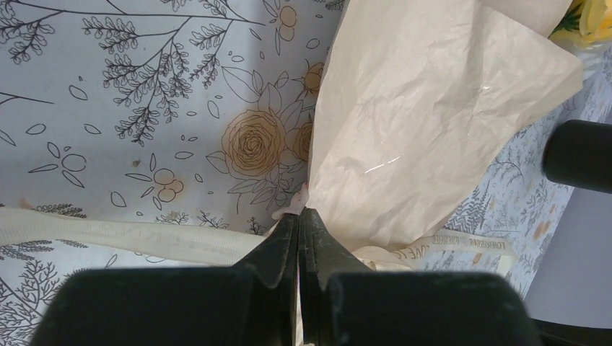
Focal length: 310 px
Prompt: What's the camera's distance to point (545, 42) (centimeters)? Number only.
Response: 16.5

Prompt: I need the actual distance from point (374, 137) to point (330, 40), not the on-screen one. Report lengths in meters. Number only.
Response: 0.066

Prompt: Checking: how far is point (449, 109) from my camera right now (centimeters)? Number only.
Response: 17.7

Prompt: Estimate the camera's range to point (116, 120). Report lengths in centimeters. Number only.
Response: 13.6

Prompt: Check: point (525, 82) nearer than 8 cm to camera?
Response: no

